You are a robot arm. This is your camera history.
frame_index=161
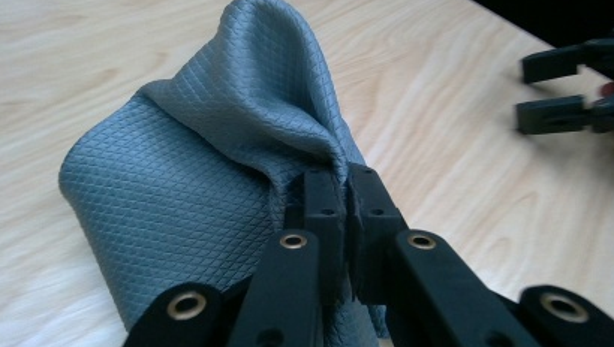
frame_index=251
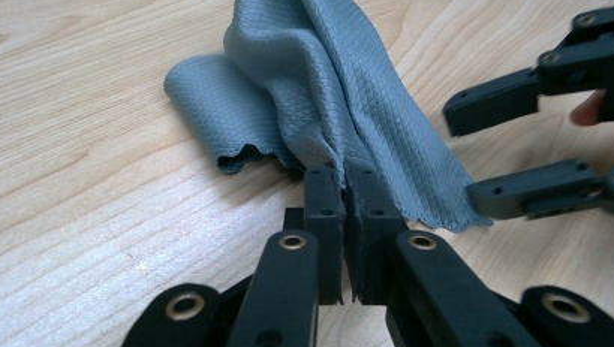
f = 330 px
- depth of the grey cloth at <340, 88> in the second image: 0.115 metres
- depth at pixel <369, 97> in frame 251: 0.119 metres
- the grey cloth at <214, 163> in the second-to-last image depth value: 0.134 metres
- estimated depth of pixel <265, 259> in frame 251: 0.066 metres
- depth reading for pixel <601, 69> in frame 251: 0.132 metres
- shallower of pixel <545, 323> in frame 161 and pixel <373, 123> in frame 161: pixel <545, 323> in frame 161
